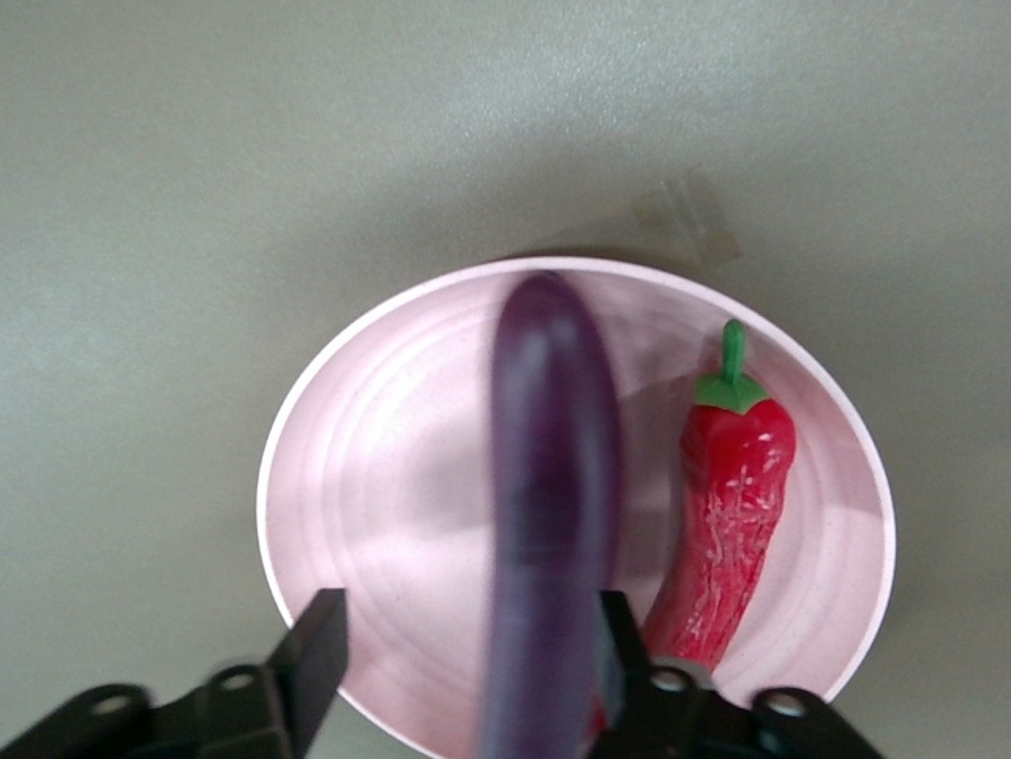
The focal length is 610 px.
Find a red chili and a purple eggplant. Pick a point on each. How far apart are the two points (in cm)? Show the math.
Red chili: at (730, 508), depth: about 18.0 cm
Purple eggplant: at (547, 508), depth: about 18.4 cm
Difference across the image: about 5.4 cm
Depth difference = 18.4 - 18.0 = 0.4 cm
Total distance = sqrt(difference across the image^2 + depth difference^2) = sqrt(5.4^2 + 0.4^2) = 5.4 cm
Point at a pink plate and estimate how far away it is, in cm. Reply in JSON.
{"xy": [381, 475], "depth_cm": 20.9}
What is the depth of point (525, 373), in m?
0.17
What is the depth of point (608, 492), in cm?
18.7
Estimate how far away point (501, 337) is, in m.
0.18
